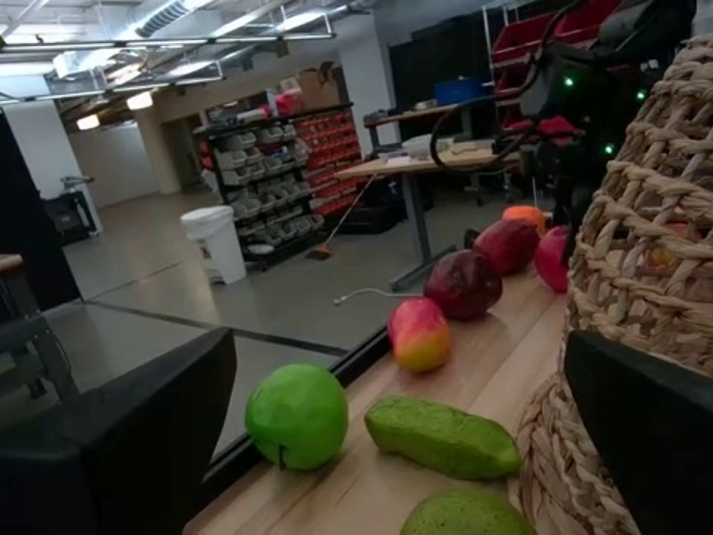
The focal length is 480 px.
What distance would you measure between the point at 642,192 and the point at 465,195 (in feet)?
15.728

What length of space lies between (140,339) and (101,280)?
1.793 m

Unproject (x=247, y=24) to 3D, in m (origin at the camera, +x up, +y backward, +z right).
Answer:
(2.715, -5.399, -1.221)

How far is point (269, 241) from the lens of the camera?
426.5cm

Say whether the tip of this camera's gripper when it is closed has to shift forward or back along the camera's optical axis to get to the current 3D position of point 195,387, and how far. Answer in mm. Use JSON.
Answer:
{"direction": "back", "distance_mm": 24}

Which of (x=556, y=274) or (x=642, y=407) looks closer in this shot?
(x=642, y=407)

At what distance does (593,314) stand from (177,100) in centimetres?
632.1

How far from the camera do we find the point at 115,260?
16.286ft

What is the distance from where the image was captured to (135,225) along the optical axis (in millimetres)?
5584

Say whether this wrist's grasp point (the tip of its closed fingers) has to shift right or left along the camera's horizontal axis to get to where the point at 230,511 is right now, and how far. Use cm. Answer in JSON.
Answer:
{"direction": "left", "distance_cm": 10.7}

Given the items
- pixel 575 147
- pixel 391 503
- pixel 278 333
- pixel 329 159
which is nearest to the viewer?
pixel 391 503

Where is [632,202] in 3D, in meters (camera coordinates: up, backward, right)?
(0.030, -0.221, 0.129)

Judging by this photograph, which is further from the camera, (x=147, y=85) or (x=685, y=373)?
(x=147, y=85)

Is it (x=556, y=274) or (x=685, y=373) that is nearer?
(x=685, y=373)

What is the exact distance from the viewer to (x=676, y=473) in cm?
7.4

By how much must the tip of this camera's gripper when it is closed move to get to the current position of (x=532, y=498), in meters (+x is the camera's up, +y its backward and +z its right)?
(-0.126, -0.188, 0.098)

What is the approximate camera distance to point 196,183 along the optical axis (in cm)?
594.3

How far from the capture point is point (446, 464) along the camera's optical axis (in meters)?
0.338

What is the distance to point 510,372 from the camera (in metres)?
0.454

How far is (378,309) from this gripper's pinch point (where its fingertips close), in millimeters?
2694

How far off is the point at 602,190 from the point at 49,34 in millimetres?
6148

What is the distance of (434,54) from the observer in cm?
452.1

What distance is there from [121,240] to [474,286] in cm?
561.3

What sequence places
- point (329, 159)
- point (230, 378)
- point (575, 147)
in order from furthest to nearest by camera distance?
1. point (329, 159)
2. point (575, 147)
3. point (230, 378)

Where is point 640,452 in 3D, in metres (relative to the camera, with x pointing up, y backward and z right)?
(-0.032, -0.082, 0.050)

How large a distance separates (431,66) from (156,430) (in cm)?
494.1

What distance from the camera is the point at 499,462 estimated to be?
1.040ft
